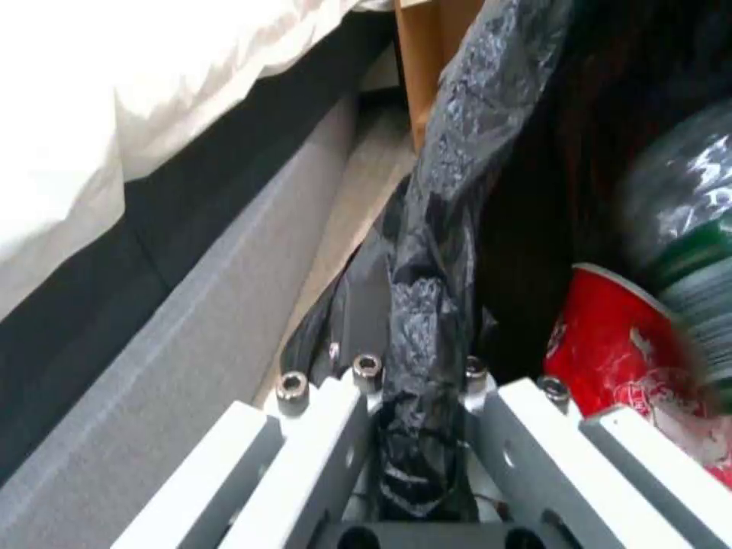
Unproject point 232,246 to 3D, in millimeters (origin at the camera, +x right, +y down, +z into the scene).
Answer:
(-197, -34, 538)

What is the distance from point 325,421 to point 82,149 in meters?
0.359

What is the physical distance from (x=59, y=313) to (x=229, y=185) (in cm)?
24.6

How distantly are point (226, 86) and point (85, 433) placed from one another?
342 mm

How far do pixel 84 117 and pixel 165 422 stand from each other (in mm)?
268

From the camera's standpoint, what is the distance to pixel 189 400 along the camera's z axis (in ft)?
1.555

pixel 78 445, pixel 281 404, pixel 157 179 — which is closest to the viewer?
pixel 281 404

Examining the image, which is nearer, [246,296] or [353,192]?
[246,296]

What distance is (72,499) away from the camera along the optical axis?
0.370m

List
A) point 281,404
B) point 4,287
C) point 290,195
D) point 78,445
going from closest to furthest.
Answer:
1. point 281,404
2. point 4,287
3. point 78,445
4. point 290,195

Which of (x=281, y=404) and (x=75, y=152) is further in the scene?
(x=75, y=152)

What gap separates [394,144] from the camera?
102.5cm

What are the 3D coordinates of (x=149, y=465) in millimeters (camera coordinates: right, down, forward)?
(-259, 166, 434)

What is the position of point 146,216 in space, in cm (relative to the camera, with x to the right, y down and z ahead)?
(-26.6, -5.5, 44.1)

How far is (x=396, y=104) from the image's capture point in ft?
3.664

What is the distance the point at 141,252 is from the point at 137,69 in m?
0.157

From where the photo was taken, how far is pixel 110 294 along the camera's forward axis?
1.360 feet

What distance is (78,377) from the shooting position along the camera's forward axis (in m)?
0.394

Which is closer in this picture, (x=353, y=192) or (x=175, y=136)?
(x=175, y=136)

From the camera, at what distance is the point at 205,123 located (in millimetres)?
458

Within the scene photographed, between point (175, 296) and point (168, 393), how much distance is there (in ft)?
0.309

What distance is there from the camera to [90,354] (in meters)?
0.402

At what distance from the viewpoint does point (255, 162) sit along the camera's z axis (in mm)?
589
